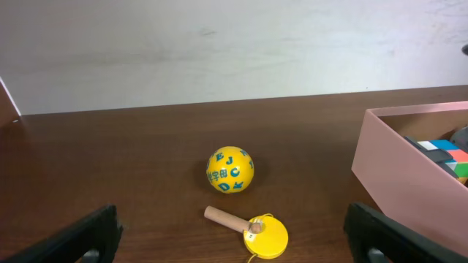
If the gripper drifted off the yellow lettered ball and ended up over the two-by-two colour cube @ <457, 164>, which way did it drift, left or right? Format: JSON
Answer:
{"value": "right"}
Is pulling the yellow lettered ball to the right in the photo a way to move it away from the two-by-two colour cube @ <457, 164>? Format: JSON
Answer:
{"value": "no"}
